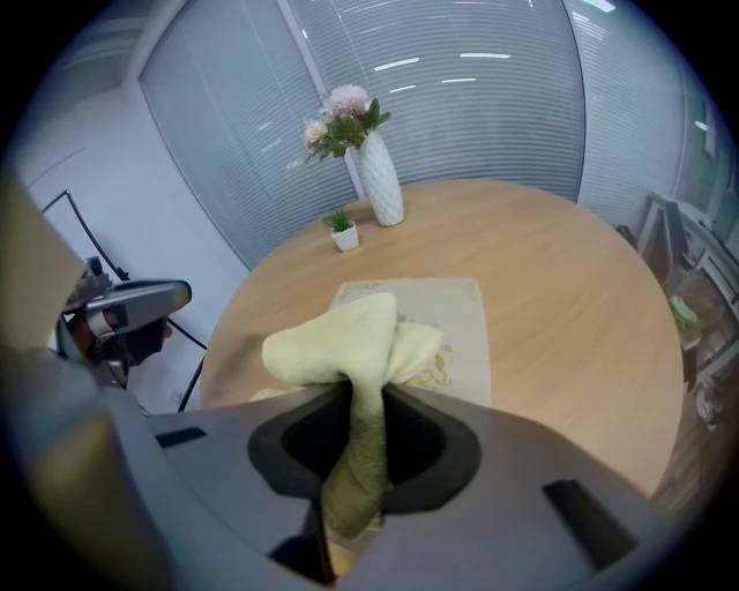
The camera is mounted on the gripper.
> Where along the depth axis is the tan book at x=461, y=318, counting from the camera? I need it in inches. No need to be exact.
5 in
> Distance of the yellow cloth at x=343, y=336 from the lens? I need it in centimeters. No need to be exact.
11 cm
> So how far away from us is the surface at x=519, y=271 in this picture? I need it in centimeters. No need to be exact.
19 cm
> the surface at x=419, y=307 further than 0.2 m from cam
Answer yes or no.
no
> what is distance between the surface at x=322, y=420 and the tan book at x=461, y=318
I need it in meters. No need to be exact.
0.12 m
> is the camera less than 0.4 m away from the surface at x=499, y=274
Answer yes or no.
yes
